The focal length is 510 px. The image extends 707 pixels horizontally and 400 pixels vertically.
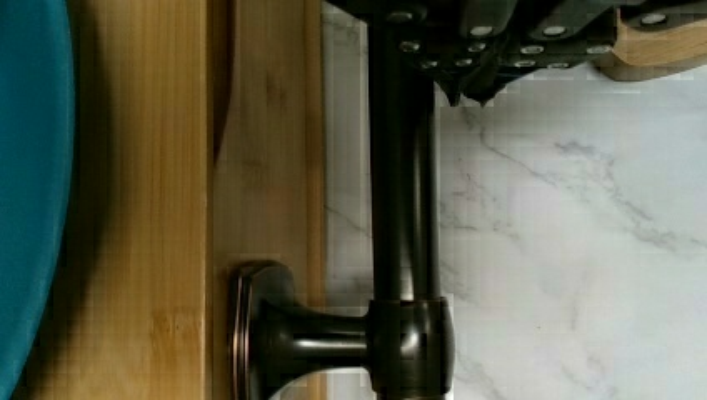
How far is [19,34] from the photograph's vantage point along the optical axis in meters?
0.121

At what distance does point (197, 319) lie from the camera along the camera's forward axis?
12.4 centimetres

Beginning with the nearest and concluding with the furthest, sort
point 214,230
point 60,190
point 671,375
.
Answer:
point 60,190, point 214,230, point 671,375

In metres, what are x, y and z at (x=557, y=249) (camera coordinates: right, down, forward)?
(0.087, 0.024, 0.229)

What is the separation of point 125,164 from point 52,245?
29 mm

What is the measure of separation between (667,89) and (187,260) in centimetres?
21.4

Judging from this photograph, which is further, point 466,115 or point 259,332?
point 466,115

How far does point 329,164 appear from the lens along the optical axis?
9.75 inches

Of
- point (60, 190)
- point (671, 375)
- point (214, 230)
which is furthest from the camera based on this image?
point (671, 375)

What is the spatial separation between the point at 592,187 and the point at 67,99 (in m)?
0.204

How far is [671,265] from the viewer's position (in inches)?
8.68

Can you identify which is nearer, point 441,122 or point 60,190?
point 60,190

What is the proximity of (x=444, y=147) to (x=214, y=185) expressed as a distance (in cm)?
13.7

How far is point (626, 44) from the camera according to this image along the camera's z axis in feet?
0.679

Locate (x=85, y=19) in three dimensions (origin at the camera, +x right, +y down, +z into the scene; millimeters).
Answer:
(-71, -46, 134)

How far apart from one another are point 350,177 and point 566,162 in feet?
0.322

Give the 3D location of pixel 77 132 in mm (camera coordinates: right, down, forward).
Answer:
(-72, -16, 131)

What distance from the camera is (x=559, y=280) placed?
22.8cm

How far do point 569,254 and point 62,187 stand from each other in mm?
197

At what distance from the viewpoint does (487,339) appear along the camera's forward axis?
9.07 inches

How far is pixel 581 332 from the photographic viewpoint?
8.82 inches

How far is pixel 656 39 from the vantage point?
20.5cm

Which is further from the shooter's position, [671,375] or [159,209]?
[671,375]
